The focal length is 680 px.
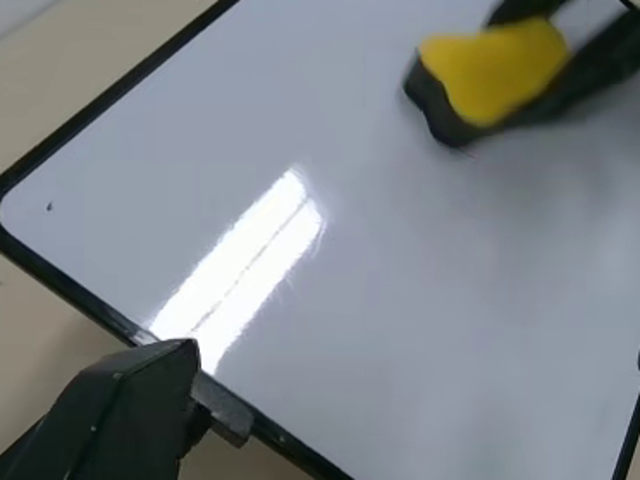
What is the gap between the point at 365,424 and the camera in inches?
6.44

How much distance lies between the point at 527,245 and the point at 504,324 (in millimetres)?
31

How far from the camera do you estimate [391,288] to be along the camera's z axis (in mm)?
188

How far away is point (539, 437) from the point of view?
18.4 cm

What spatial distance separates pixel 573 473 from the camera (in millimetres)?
180

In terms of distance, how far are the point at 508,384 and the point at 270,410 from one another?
0.245 ft

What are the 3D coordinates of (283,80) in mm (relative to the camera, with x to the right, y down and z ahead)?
(-11, -47, 206)

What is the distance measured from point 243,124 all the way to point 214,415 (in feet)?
0.286

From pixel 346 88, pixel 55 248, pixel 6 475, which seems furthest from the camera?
pixel 346 88

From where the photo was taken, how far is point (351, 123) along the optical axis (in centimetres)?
20.9

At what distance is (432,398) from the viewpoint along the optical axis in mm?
177

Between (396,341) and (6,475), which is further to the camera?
(396,341)

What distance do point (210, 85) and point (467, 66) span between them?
0.087 meters

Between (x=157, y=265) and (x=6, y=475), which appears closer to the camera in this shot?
(x=6, y=475)

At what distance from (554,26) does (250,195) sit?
142mm

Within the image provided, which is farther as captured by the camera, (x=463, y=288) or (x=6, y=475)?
(x=463, y=288)

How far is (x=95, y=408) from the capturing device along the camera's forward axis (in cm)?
7.1

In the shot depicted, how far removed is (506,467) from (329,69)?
12.9cm

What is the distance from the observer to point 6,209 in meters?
0.154

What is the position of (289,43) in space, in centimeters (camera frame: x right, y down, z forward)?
(-0.9, -5.9, 21.4)

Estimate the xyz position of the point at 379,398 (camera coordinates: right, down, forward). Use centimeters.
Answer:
(1.5, 4.0, 17.0)

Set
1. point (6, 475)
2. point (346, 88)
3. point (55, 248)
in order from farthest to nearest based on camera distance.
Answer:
point (346, 88) → point (55, 248) → point (6, 475)

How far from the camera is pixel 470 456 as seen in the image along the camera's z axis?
0.174m
